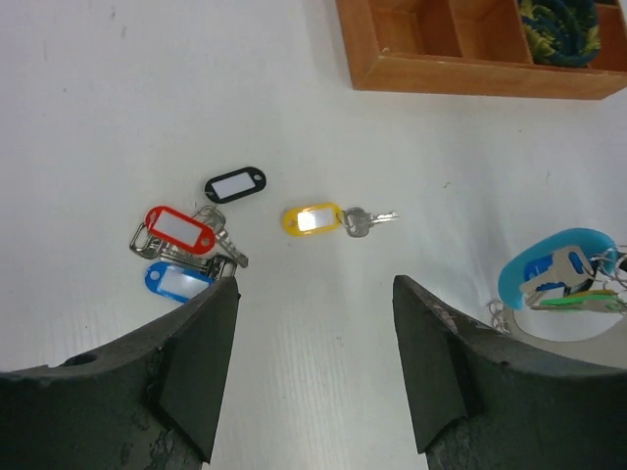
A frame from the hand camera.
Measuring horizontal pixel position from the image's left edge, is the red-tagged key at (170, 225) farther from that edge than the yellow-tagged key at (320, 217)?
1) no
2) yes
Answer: 1) no
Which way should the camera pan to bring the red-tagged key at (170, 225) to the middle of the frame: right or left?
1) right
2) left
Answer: 2) left
